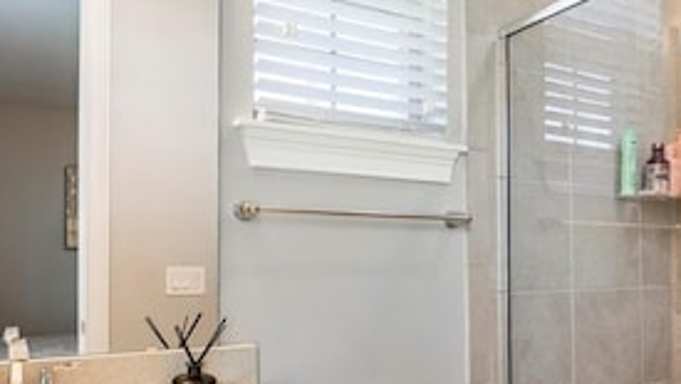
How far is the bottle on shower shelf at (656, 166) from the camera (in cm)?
205.3
